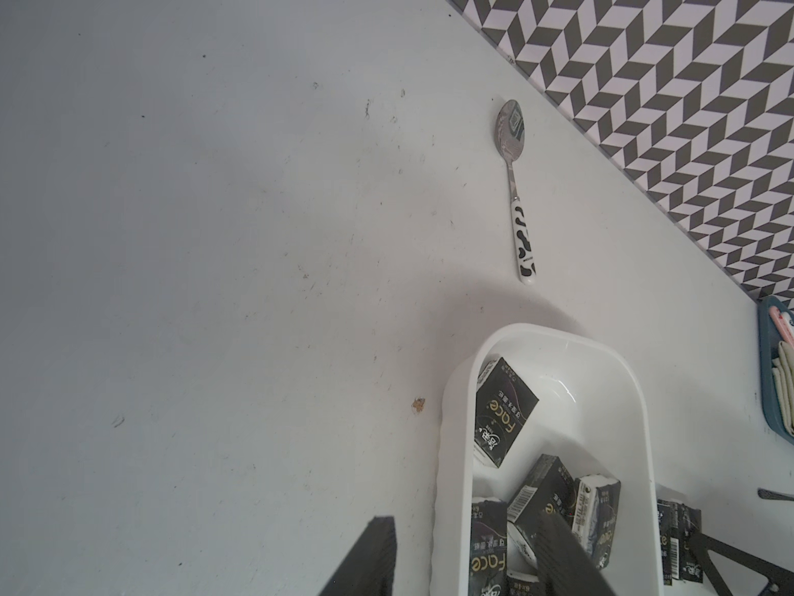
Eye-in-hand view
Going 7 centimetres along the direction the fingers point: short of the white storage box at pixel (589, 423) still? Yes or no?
yes
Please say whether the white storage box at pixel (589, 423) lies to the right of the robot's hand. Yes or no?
yes
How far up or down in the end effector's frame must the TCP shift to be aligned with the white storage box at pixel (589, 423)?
down 13.4 centimetres
